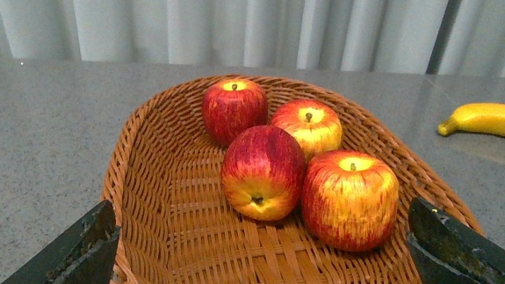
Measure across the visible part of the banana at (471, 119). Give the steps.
Actual size ≈ 3.7 cm
Edge pixels: (471, 104), (471, 132)
Size in the image = 132 - 104 = 28 px
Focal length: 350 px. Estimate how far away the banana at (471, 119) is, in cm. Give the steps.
Depth = focal length * actual size / size in the image = 350 * 3.7 / 28 = 46.2 cm
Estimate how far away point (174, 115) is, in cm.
38.0
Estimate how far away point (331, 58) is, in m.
0.672
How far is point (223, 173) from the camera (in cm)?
28.0
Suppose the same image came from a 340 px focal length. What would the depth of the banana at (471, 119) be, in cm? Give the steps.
Depth = focal length * actual size / size in the image = 340 * 3.7 / 28 = 44.9 cm
